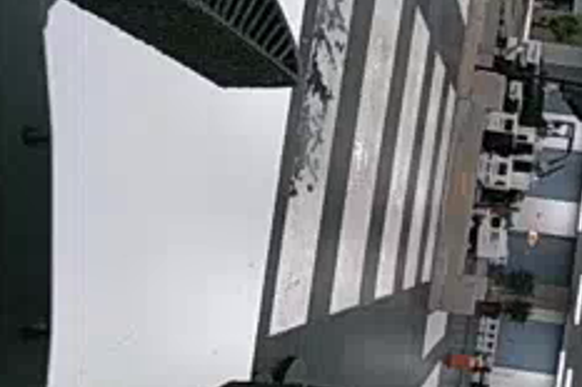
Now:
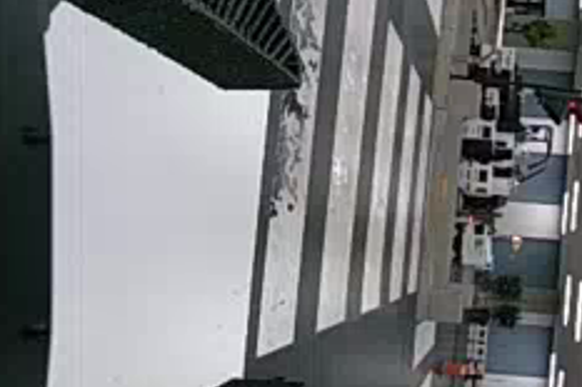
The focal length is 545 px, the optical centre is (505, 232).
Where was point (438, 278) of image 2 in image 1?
[452, 269]
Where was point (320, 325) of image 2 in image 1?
[334, 308]
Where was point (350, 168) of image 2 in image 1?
[371, 152]
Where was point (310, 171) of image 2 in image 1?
[332, 152]
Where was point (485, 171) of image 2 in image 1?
[505, 164]
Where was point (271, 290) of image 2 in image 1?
[286, 270]
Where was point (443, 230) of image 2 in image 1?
[460, 222]
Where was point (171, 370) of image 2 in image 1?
[181, 336]
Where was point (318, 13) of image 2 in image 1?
out of view
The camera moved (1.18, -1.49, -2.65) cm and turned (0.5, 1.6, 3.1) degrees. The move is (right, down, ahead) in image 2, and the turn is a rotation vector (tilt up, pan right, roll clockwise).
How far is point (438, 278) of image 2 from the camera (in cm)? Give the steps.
Same point in image 1: (452, 269)
Lens distortion: small
Without the rotation = (452, 269) rotated by (-0.5, -1.6, -3.1) degrees = (439, 277)
Disparity in x = 439 - 438 = 1 px, too small to triangulate
Estimated depth: about 714.0 cm
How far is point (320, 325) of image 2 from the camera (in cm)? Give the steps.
Same point in image 1: (334, 308)
Lens distortion: small
Without the rotation = (334, 308) rotated by (-0.5, -1.6, -3.1) degrees = (321, 323)
Disparity in y = 323 - 325 = -2 px, too small to triangulate
Estimated depth: about 315.2 cm
